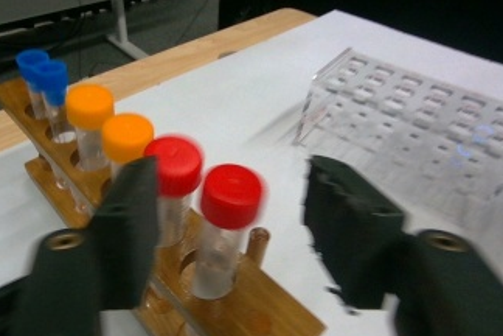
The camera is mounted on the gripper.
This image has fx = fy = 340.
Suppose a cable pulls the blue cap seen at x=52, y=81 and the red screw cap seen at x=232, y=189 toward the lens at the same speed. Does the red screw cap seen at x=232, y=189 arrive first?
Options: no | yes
yes
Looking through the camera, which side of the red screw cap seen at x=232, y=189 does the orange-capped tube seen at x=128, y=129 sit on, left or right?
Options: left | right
left
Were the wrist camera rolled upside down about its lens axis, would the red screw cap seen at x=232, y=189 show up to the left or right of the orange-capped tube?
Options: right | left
left
